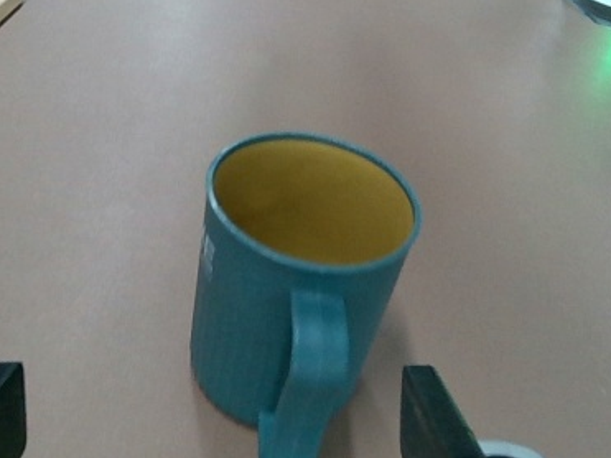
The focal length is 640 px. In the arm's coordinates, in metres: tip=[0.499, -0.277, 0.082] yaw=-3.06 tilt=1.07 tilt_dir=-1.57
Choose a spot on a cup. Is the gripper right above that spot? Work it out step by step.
Cup: pixel (310, 226)
Going straight down, the gripper lands: below the image
Offset right in the image ~ 0.041 m
Offset up in the image ~ 0.111 m
Image right, in the arm's axes = (cos(yaw), sin(yaw)) = (cos(-3.06), sin(-3.06)) = (-0.997, -0.082)
Image up, in the arm's axes = (-sin(yaw), cos(yaw)) = (0.082, -0.997)
Move = offset right * image right + offset up * image up = 0.041 * (-0.997, -0.082) + 0.111 * (0.082, -0.997) = (-0.032, -0.114) m
Target = tip + move = (0.499, -0.277) + (-0.032, -0.114) = (0.467, -0.391) m
Length of the move = sqrt((-0.032)**2 + (-0.114)**2) = 0.118 m
Lined up (within 0.02 m)? 0.118 >= 0.02, so no
